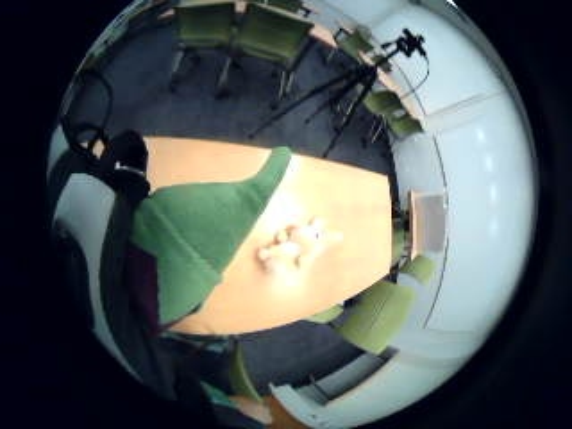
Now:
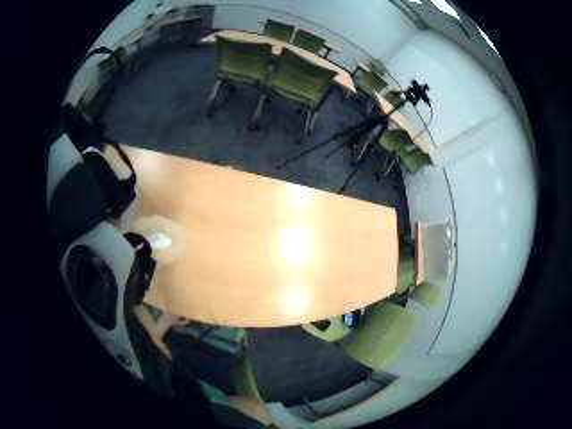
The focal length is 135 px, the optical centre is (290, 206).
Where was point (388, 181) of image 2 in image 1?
[376, 148]
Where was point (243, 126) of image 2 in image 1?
[211, 96]
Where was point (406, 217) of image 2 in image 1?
[394, 185]
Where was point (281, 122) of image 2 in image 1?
[253, 87]
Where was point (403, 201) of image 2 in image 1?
[391, 169]
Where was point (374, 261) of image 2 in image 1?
[367, 240]
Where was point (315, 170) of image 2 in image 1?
[294, 136]
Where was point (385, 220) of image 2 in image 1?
[378, 192]
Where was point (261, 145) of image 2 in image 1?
[230, 113]
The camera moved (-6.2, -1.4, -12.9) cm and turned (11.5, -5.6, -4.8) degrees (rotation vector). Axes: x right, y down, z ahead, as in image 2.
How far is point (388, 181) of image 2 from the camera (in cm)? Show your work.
In image 1: (376, 148)
Lens distortion: too large to triangulate
Depth by eye ≈ 197.4 cm
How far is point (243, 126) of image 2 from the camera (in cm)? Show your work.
In image 1: (211, 96)
Lens distortion: too large to triangulate
Depth by eye ≈ 123.1 cm
